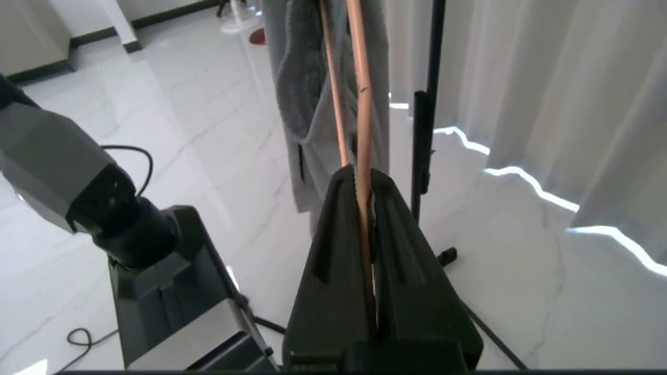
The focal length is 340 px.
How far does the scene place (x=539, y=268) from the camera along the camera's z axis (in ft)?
3.809

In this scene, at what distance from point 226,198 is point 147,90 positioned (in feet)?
4.958

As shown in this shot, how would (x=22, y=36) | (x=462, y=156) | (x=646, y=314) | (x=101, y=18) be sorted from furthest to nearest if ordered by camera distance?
(x=101, y=18), (x=22, y=36), (x=462, y=156), (x=646, y=314)

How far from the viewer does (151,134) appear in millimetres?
2114

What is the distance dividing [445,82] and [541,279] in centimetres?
94.7

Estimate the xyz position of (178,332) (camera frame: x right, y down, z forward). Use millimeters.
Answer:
(-185, 177, 405)

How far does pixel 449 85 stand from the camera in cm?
158.4

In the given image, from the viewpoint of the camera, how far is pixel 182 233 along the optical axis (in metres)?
0.499

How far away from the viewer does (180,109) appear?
2284 mm

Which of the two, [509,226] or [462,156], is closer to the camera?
[509,226]

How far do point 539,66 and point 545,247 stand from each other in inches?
25.50

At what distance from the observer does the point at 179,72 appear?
8.836ft

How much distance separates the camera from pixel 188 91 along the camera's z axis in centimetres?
245.0

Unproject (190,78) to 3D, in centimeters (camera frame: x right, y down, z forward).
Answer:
(-109.1, -85.2, 259.4)

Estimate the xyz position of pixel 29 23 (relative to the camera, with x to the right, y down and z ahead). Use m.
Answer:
(-2.413, -1.322, 2.650)

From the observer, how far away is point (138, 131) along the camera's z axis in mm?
2165

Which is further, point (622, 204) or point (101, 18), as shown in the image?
point (101, 18)

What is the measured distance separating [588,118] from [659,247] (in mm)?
475

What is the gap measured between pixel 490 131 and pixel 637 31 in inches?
25.17

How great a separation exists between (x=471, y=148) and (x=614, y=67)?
700 mm

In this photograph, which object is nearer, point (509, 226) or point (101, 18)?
point (509, 226)

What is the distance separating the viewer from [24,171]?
1.069 ft

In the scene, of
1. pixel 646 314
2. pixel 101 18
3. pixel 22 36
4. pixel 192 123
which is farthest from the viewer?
pixel 101 18
